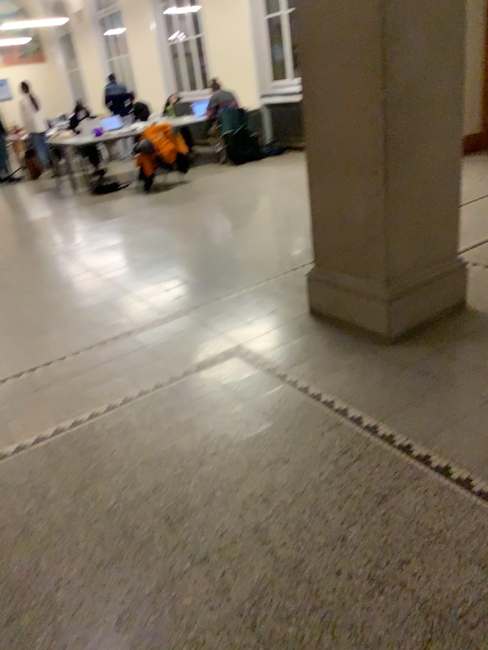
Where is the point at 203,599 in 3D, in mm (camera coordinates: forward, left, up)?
(1513, 111, -792)

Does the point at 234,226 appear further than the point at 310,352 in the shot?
Yes

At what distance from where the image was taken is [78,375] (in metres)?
2.81

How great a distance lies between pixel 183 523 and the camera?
1784mm

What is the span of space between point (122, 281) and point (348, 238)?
193 centimetres

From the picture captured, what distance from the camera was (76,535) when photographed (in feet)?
5.90

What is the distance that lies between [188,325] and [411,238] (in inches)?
53.0

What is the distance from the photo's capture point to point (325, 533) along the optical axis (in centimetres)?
167

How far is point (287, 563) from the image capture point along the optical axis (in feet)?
5.20

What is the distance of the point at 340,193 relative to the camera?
2.71 meters

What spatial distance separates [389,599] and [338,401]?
95 centimetres

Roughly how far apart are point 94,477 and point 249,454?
60 cm

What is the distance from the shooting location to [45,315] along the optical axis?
3.68 m

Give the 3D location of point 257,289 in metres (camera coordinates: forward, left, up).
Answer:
(3.54, -0.09, 0.19)

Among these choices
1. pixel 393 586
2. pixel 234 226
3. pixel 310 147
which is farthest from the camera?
pixel 234 226

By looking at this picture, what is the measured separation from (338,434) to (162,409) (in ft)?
2.63

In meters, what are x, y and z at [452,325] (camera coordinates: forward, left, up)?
(2.76, -1.08, -0.04)

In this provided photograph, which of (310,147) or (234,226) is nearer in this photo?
(310,147)

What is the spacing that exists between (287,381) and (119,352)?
3.34ft

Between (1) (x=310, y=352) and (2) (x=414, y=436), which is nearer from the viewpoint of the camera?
(2) (x=414, y=436)

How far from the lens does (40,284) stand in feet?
14.1

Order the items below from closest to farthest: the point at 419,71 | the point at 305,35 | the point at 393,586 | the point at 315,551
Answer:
1. the point at 393,586
2. the point at 315,551
3. the point at 419,71
4. the point at 305,35

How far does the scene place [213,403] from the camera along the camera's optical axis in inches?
94.7
